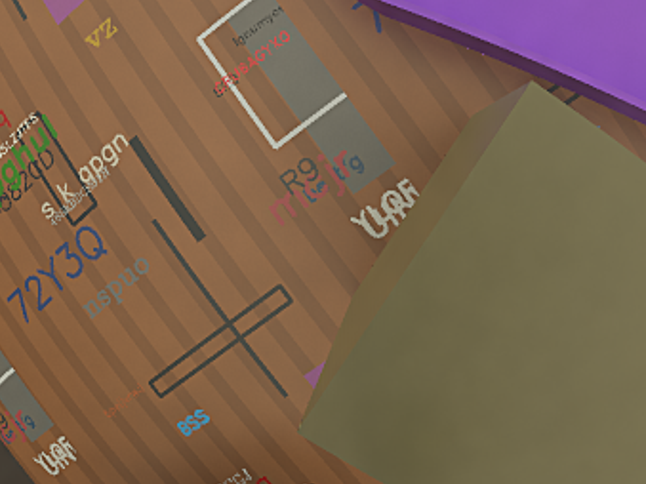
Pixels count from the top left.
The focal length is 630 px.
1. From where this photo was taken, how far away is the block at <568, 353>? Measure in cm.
8.8 centimeters
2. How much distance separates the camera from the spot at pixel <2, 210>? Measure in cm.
20.2 centimeters
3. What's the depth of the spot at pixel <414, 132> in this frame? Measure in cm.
17.8 centimeters
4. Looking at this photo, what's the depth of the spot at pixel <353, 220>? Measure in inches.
7.3 inches
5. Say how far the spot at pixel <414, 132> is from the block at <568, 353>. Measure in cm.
10.3 centimeters
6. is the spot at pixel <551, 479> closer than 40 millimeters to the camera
no
